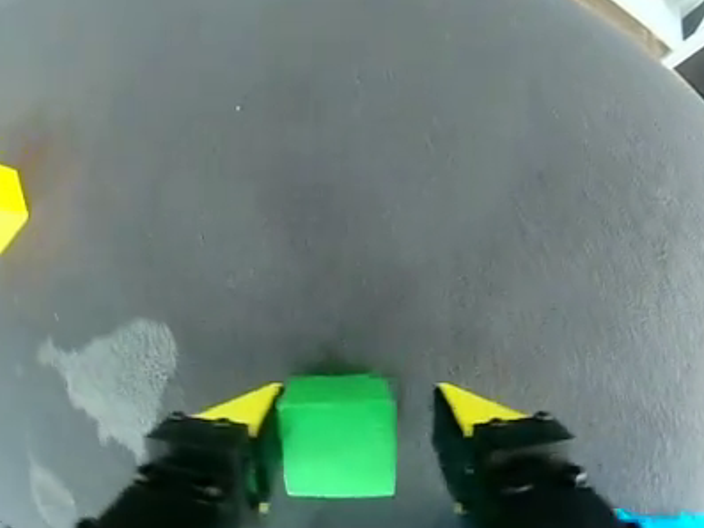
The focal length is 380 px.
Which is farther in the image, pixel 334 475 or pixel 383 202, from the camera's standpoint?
pixel 383 202

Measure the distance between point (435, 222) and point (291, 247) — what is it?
0.151 feet

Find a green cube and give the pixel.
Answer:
(339, 436)

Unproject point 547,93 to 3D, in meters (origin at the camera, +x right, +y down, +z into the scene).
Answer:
(0.073, -0.065, 0.118)

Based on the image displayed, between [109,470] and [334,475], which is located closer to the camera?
[334,475]

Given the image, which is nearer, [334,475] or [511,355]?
[334,475]

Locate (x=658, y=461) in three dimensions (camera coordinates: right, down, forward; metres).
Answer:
(0.139, 0.094, 0.110)

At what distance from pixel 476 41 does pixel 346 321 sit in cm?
11.4

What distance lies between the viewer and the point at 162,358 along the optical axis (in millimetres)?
116

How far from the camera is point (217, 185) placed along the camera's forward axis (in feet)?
0.390

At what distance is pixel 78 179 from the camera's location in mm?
120

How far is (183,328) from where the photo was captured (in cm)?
11.7

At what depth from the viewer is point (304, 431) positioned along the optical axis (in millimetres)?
86

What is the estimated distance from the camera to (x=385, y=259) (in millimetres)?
117

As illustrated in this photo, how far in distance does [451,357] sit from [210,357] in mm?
79

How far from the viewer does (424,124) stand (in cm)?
11.8

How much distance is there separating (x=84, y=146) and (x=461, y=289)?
0.157 metres

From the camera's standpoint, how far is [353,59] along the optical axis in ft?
0.393
